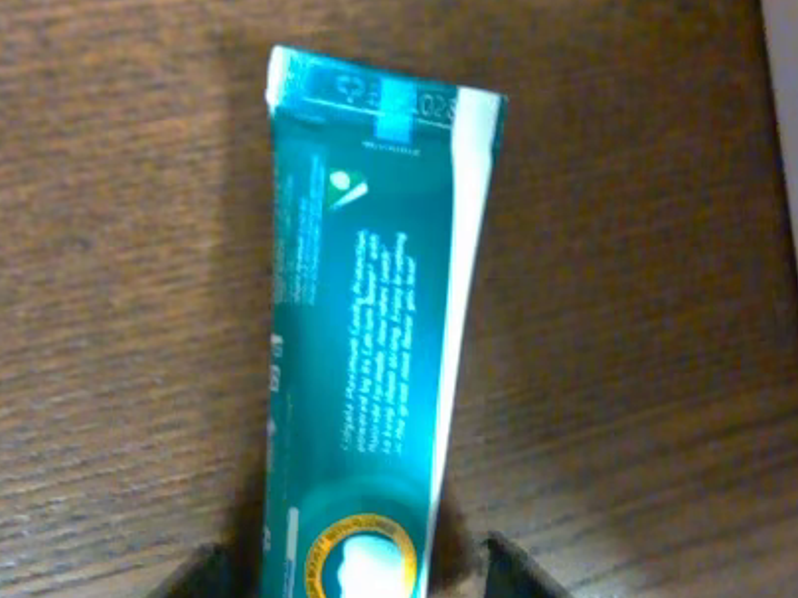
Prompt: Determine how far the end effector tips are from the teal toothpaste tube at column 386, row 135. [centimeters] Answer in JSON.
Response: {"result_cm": 6.4}

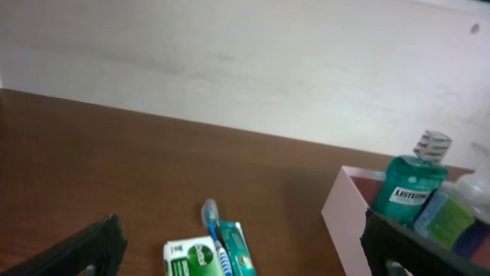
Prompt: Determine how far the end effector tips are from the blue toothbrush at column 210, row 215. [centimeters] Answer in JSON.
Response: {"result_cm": 25.0}

